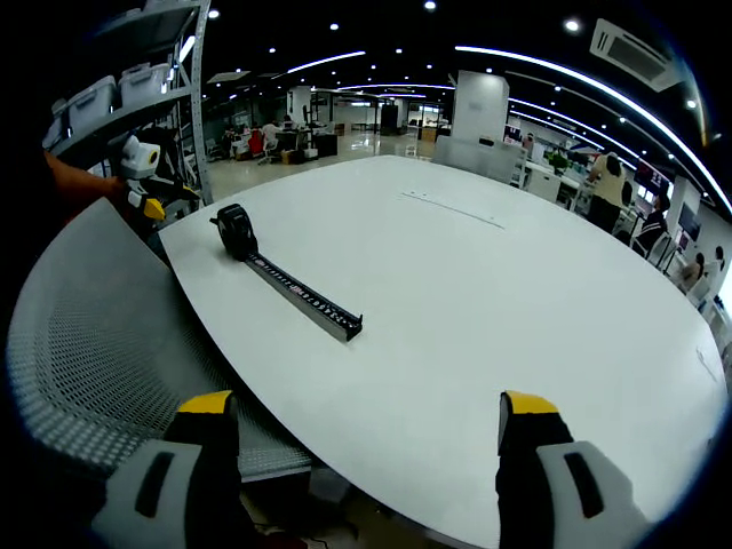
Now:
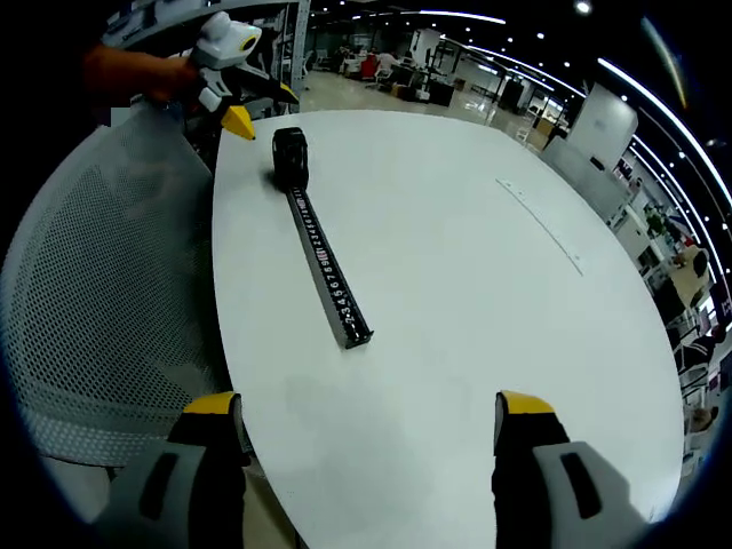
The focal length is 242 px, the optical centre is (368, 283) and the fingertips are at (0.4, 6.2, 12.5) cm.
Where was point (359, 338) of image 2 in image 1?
[353, 328]
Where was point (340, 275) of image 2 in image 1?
[317, 295]
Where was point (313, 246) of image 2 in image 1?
[286, 286]
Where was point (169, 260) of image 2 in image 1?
[164, 337]
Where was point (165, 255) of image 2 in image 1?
[158, 335]
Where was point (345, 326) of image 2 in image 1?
[339, 323]
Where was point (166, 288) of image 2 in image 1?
[173, 355]
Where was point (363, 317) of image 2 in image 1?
[349, 313]
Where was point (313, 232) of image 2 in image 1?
[281, 277]
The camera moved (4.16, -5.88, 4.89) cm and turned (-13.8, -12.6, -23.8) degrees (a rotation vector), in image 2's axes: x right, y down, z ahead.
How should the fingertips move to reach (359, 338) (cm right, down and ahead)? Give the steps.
Match in image 1: (353, 328)
Lens distortion: small
Without the rotation = (353, 328) rotated by (13.8, 12.6, 23.8) degrees = (400, 272)
Shift in y = 272 - 338 = -66 px
Pixels from centre = 272 - 283 = -11 px
Depth = (focal length × move down - pixels from centre × move ahead) / shift = (242 × (-5.88) - (-11) × 4.89) / (-66) = (-1422.96 - (-53.79)) / (-66) = -1369.17 / (-66) = 20.7 cm
Right of the camera = (x - centre x) × depth / focal length = (359 - 368) × 20.7 / 242 = -0.8 cm
Down from the camera = (y - centre y) × depth / focal length = (338 - 283) × 20.7 / 242 = 4.7 cm
From the fingertips = (right, down, depth) - fingertips = (-0.8, 4.7, 20.7) - (0.4, 6.2, 12.5) = (-1.2, -1.5, 8.2) cm
If I closed now, would that point be between the fingertips? no
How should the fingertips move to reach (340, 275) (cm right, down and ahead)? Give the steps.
Match in image 1: (317, 295)
Lens distortion: small
Without the rotation = (317, 295) rotated by (13.8, 12.6, 23.8) degrees = (381, 227)
Shift in y = 227 - 275 = -48 px
Pixels from centre = 227 - 283 = -56 px
Depth = (focal length × move down - pixels from centre × move ahead) / shift = (242 × (-5.88) - (-56) × 4.89) / (-48) = (-1422.96 - (-273.84)) / (-48) = -1149.12 / (-48) = 23.9 cm
Right of the camera = (x - centre x) × depth / focal length = (340 - 368) × 23.9 / 242 = -2.8 cm
Down from the camera = (y - centre y) × depth / focal length = (275 - 283) × 23.9 / 242 = -0.8 cm
From the fingertips = (right, down, depth) - fingertips = (-2.8, -0.8, 23.9) - (0.4, 6.2, 12.5) = (-3.2, -7.0, 11.4) cm
If I closed now, would that point be between the fingertips? no
